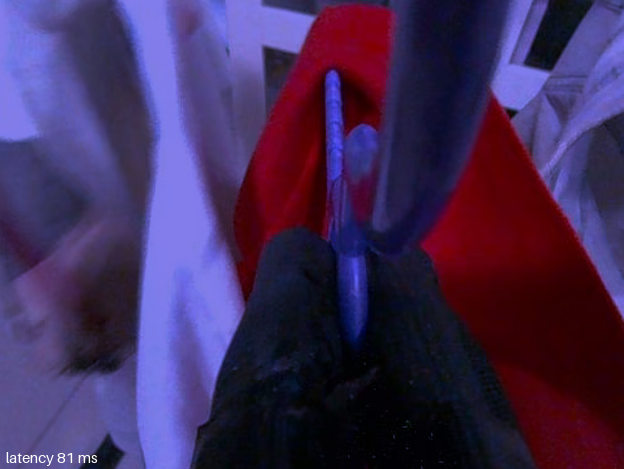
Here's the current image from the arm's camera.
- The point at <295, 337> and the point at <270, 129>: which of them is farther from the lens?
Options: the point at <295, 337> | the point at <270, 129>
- the point at <270, 129>
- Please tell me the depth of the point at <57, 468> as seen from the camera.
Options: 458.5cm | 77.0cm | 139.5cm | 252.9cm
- 77.0cm
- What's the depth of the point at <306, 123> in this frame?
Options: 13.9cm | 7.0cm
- 13.9cm
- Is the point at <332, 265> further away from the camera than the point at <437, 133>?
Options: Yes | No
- Yes
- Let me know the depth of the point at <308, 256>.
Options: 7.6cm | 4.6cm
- 7.6cm
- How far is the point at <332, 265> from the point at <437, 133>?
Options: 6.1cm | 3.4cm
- 3.4cm
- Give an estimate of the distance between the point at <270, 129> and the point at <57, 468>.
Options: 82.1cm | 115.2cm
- 82.1cm
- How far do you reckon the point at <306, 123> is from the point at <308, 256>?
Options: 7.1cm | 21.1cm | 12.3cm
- 7.1cm
